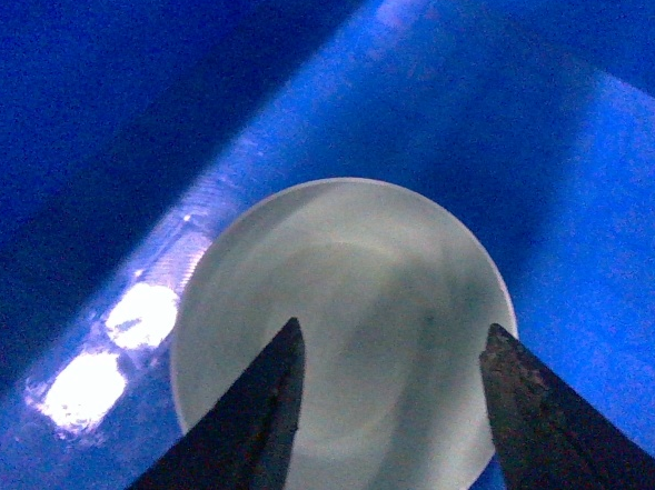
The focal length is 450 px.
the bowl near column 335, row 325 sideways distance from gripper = left 1.9 cm
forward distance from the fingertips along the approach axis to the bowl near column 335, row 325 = 7.2 cm
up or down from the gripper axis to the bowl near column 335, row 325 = down
